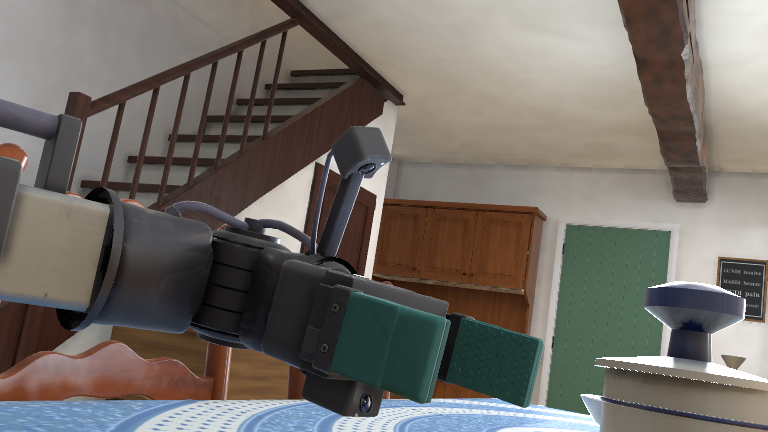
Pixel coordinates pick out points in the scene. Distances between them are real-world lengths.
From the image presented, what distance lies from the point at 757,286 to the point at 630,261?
0.879 metres

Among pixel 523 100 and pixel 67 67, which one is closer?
pixel 67 67

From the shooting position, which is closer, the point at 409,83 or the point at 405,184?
the point at 409,83

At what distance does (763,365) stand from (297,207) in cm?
352.3

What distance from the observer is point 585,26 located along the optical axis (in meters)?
3.492

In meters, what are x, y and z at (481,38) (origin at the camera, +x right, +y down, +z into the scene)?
(0.517, -0.941, 3.802)

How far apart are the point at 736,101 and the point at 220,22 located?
10.039 ft

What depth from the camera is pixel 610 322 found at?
544.7cm

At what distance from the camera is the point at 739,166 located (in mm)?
5258

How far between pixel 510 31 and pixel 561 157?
2248 millimetres

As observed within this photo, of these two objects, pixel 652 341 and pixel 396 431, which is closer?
pixel 396 431

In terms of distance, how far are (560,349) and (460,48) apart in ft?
8.847

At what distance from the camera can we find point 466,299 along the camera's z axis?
604.8 centimetres

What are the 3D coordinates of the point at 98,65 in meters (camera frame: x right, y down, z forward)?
(-1.406, -0.741, 3.533)

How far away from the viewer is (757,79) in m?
3.778

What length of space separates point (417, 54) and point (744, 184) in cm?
286.3

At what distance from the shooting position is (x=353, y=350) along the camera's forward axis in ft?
1.101

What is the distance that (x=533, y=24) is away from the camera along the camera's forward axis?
11.662ft

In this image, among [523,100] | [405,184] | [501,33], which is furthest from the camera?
[405,184]

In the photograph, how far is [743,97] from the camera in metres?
4.033

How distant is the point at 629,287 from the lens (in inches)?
214.33

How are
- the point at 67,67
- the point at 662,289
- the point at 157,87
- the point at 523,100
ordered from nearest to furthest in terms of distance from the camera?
1. the point at 662,289
2. the point at 157,87
3. the point at 67,67
4. the point at 523,100

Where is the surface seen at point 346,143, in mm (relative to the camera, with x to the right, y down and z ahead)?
(-21, -41, 409)
